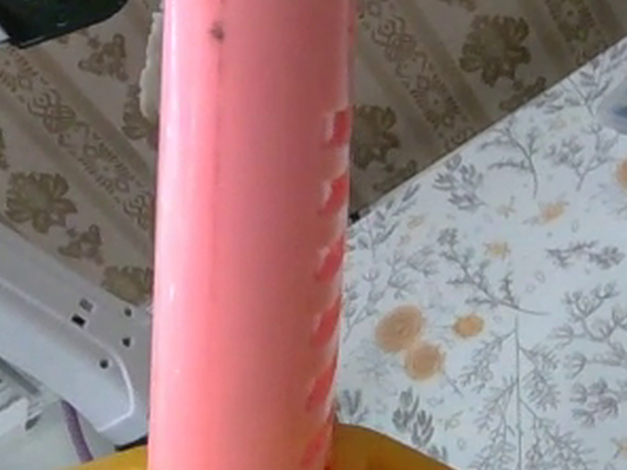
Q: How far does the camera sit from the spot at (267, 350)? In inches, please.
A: Around 2.4 inches.
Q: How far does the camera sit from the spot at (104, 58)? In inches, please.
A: Around 27.3 inches.
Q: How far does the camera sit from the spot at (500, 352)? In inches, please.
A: Around 22.0 inches.
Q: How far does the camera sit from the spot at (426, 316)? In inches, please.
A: Around 24.2 inches.
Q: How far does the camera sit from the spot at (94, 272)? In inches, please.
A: Around 31.9 inches.
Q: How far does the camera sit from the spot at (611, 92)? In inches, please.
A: Around 26.2 inches.
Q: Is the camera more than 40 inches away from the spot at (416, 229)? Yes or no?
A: no
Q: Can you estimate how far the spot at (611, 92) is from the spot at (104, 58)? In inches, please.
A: About 16.3 inches.
